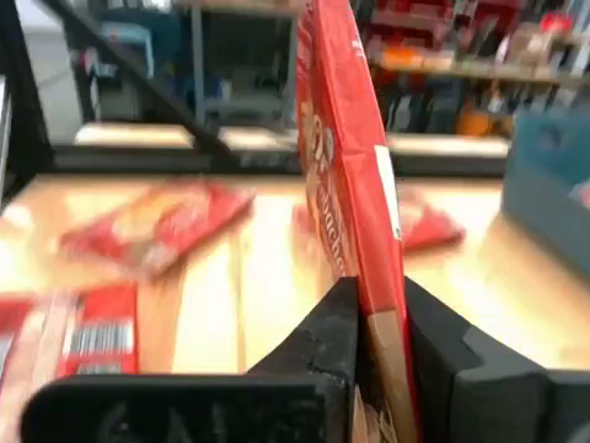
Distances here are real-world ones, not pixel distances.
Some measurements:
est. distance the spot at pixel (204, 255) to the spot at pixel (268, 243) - 61 millimeters
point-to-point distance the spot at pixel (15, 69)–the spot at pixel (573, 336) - 566 millimeters
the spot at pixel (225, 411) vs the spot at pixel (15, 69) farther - The spot at pixel (15, 69)
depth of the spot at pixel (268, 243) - 391 millimeters
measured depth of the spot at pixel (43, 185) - 461 millimeters
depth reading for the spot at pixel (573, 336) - 299 millimeters
